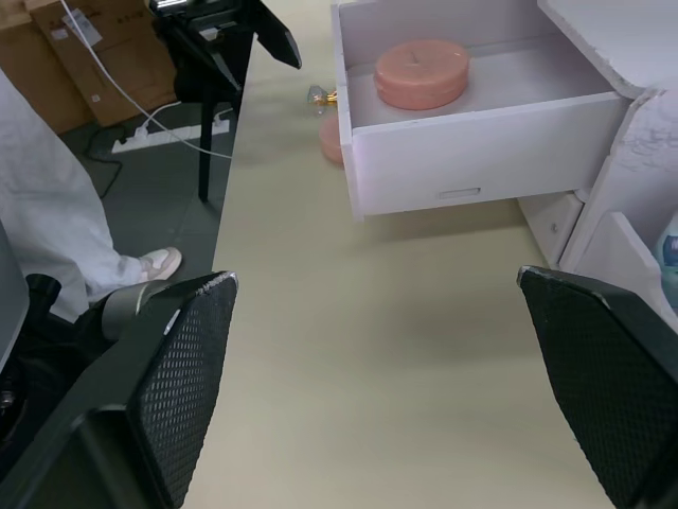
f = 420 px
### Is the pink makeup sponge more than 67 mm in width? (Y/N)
N

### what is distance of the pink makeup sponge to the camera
Roughly 237 mm

